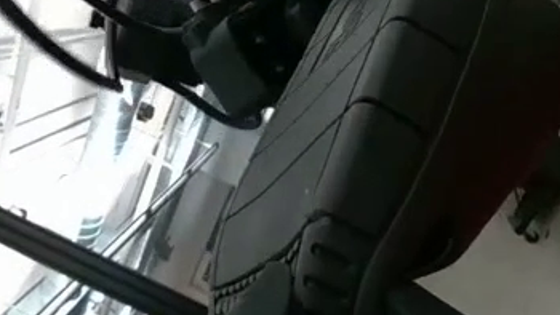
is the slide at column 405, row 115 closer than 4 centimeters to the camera nope
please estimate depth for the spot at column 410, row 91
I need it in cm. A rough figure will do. 9 centimeters
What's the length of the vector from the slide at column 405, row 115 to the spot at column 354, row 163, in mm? 13 millimeters
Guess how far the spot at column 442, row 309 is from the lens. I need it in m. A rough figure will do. 0.08 meters
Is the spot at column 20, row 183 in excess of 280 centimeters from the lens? yep
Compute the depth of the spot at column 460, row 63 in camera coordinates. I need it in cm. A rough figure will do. 10 centimeters
